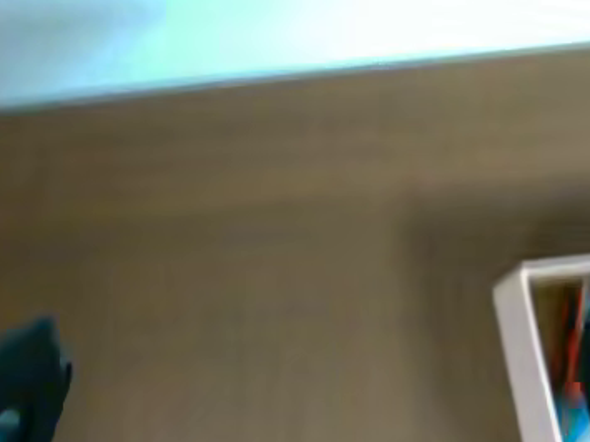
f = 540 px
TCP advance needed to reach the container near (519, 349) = 23.7 centimetres
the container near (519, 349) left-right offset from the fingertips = right 15.0 centimetres
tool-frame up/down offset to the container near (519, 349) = down 25.2 centimetres
